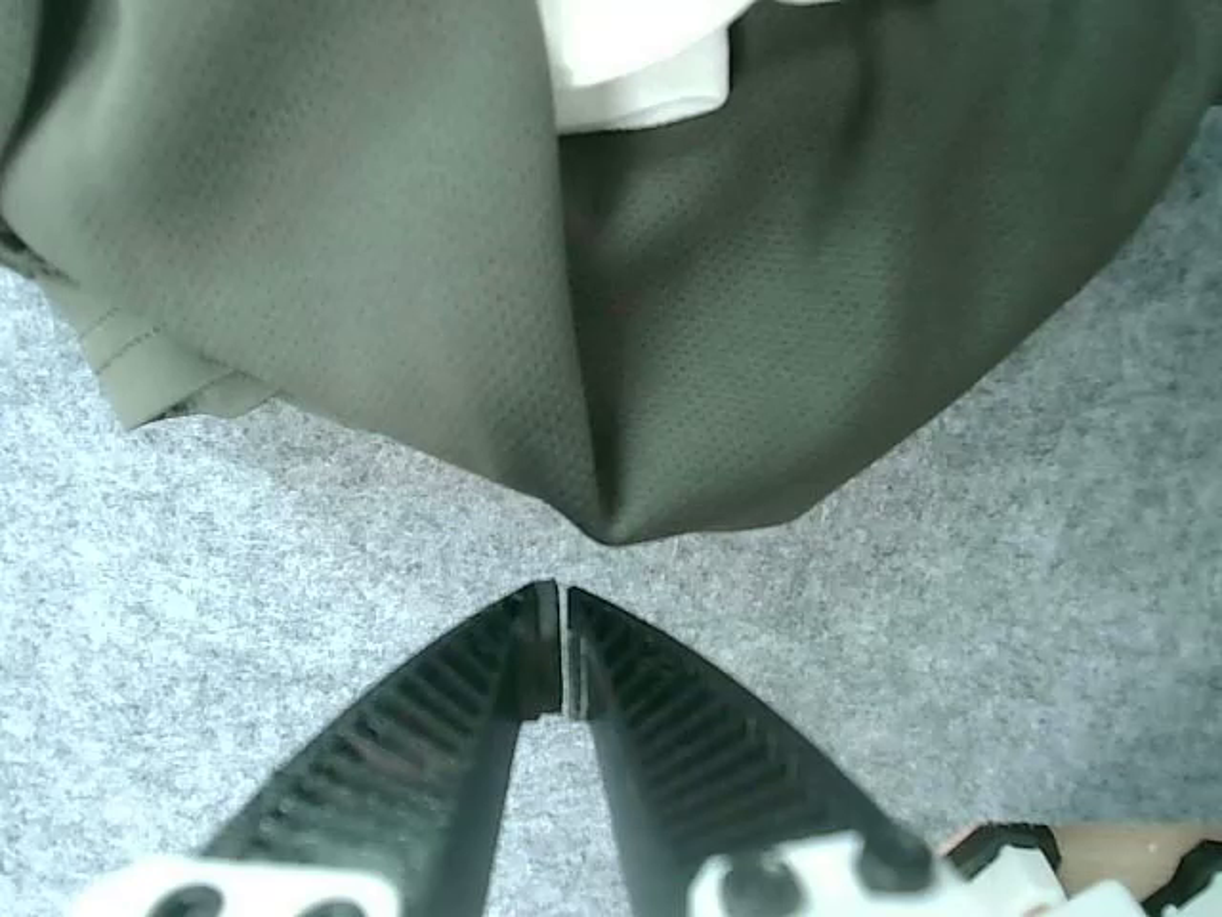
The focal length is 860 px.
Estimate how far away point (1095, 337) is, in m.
0.181
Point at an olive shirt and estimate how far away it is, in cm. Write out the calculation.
Location: (766, 287)
Edge pixels: (58, 272), (1096, 272)
Span in the image = 1096 − 58 = 1038 px
Actual span ≈ 13.7 cm
Depth = focal length × actual span ÷ span in the image = 860 × 13.7 ÷ 1038 = 11.4 cm
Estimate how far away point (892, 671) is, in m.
0.208
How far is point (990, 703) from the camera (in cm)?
20.8
